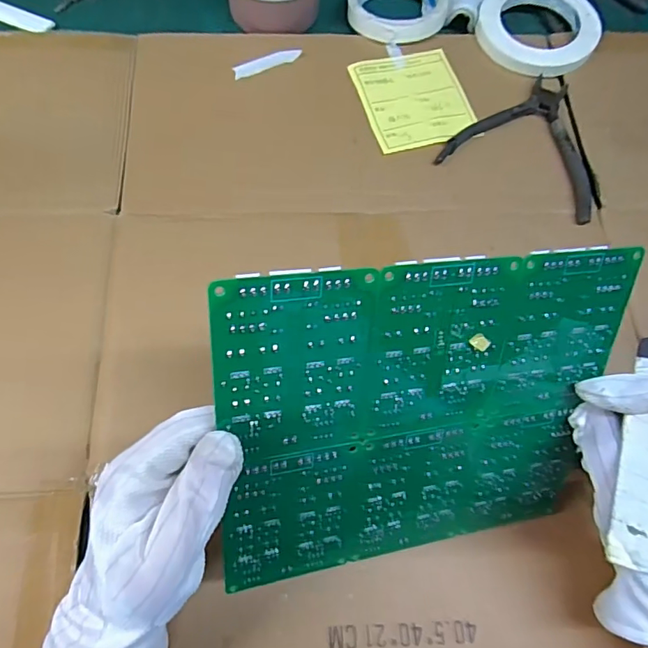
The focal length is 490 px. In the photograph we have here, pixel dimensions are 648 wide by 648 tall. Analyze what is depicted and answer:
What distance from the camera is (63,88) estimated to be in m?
0.424

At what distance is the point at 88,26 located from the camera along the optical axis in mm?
468

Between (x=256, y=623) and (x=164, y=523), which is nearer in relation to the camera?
(x=164, y=523)

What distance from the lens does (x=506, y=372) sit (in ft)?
0.830

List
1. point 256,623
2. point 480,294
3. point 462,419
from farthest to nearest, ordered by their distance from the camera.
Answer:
point 256,623
point 462,419
point 480,294

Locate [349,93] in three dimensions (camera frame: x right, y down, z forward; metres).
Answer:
(0.023, -0.208, 0.447)

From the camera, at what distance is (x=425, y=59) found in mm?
469

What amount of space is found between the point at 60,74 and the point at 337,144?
25.7cm

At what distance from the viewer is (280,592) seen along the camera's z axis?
29.9 centimetres

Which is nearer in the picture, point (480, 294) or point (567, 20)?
point (480, 294)

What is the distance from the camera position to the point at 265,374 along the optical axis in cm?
20.6

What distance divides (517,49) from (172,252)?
36.8cm

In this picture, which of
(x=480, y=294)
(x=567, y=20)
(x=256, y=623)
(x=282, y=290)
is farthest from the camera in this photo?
(x=567, y=20)

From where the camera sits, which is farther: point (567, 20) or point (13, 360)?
point (567, 20)

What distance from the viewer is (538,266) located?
230 mm

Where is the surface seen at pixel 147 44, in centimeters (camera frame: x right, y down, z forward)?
(-16.4, -26.0, 45.2)

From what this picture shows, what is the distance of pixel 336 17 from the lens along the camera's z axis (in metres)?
0.490

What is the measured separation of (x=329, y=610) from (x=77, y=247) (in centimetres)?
31.0

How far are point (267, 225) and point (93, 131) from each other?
173 mm

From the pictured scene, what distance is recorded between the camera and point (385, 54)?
470 millimetres

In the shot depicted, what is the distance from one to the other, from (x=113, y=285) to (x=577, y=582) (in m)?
0.370

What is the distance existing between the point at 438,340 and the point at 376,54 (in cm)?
35.4

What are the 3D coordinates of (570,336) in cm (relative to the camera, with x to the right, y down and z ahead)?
(12.4, 0.6, 25.6)
